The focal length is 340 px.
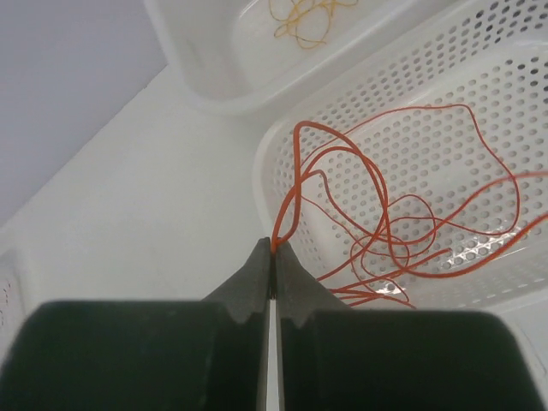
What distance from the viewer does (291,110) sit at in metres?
0.339

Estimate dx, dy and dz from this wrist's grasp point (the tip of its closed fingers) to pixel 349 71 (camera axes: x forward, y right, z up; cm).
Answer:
(16.3, 7.2, 14.8)

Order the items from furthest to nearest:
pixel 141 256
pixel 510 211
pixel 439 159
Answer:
pixel 141 256 → pixel 439 159 → pixel 510 211

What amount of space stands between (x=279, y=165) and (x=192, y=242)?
0.199 m

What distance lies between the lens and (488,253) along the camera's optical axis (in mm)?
323

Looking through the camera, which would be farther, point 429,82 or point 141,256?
point 141,256

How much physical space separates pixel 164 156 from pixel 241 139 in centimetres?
14.4

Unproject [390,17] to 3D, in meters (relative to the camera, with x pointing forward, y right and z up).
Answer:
(0.255, 0.089, 0.148)

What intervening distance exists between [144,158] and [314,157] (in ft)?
1.007

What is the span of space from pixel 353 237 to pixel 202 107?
0.215 meters

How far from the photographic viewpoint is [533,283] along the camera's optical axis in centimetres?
25.8

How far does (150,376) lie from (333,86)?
0.332 meters

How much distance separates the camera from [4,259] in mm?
708

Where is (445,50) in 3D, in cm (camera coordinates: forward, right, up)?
(32.7, 16.9, 15.7)

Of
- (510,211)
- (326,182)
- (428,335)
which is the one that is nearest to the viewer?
(428,335)

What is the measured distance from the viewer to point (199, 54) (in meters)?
0.394

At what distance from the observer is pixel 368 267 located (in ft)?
1.221

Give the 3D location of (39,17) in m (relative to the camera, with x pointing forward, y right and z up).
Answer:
(0.416, -0.296, 0.242)

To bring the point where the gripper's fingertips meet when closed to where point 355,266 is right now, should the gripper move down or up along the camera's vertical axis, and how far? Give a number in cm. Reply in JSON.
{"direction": "down", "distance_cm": 4.7}

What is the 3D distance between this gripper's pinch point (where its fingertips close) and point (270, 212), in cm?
19.6

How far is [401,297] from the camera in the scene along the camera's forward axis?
1.157ft

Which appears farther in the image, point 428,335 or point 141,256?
point 141,256

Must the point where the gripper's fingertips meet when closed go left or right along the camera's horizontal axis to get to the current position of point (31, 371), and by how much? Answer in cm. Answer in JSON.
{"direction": "left", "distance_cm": 2.0}

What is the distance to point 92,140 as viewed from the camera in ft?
2.054

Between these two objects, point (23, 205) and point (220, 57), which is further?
point (23, 205)

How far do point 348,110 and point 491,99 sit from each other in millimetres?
145

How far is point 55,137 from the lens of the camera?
585 mm
